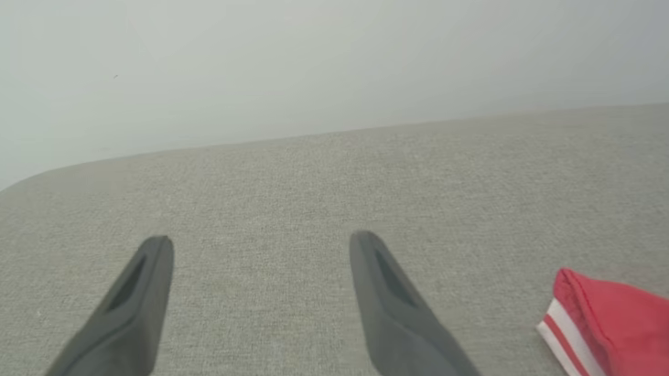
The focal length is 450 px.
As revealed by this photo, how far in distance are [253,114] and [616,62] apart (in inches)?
19.08

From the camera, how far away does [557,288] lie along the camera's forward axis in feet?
0.711

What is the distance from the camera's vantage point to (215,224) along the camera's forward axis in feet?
1.067

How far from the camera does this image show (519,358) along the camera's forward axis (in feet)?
0.692

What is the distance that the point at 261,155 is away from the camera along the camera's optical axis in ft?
1.447

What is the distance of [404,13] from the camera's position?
1.929 ft

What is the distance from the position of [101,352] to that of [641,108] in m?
0.507

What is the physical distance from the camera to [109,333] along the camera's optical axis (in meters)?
0.074

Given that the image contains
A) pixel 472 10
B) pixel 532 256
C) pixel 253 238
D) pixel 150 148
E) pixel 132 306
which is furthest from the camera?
pixel 150 148

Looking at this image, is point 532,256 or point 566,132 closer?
point 532,256

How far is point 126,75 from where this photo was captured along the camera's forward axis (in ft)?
2.055

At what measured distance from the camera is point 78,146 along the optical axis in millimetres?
688

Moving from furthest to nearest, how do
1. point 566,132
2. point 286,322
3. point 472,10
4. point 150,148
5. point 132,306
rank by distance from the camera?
point 150,148, point 472,10, point 566,132, point 286,322, point 132,306

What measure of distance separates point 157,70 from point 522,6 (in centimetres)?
48.6

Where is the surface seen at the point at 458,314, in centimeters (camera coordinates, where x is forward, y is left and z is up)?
(23.4, -6.4, -6.5)

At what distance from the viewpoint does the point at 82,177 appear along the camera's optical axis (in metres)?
0.442

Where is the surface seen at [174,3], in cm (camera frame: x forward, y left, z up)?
(58.0, 21.0, 24.4)

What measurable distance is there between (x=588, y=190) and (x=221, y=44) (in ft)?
1.557

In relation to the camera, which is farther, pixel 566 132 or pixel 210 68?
pixel 210 68

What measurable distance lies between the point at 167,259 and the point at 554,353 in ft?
0.623

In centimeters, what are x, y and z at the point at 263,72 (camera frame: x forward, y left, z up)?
(62.3, 9.9, 16.0)

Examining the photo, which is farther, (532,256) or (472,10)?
(472,10)

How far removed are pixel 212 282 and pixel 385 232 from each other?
0.116m
